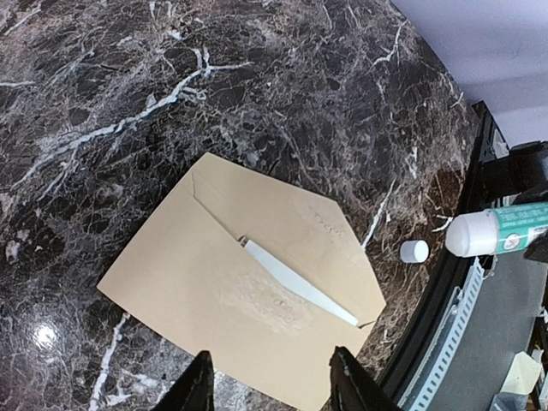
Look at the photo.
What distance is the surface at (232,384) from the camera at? 20.1 cm
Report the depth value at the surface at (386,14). 37.6 cm
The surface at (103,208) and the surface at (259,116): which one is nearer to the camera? The surface at (103,208)
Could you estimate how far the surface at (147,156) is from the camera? 20.5 cm
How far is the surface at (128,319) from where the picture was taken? 18.0 cm
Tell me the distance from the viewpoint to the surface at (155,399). 17.6 cm
